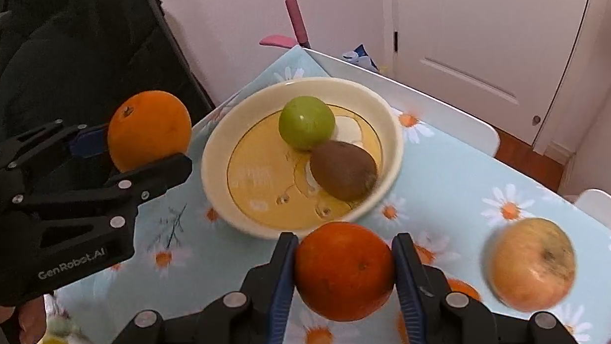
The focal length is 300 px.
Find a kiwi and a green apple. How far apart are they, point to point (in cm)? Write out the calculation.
Kiwi: pixel (344, 169), depth ≈ 25.4 cm
Green apple: pixel (305, 122), depth ≈ 28.1 cm
Gap in the image plane ≈ 5.7 cm
Depth gap = 28.1 - 25.4 = 2.7 cm
Straight-line distance = sqrt(gap in the image plane^2 + depth gap^2) = sqrt(5.7^2 + 2.7^2) = 6.3 cm
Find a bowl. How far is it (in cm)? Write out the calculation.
Location: (223, 145)
Edges: (202, 184), (401, 127)
Size in pixels = sqrt((401 - 202)^2 + (184 - 127)^2) = 207 px
True size ≈ 19.6 cm
Distance from the camera = focal length * true size / size in pixels = 300 * 19.6 / 207 = 28.4 cm
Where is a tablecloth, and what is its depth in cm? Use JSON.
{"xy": [450, 194], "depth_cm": 27.1}
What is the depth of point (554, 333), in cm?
5.7
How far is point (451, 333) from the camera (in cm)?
6.8
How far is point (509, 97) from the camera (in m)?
1.113
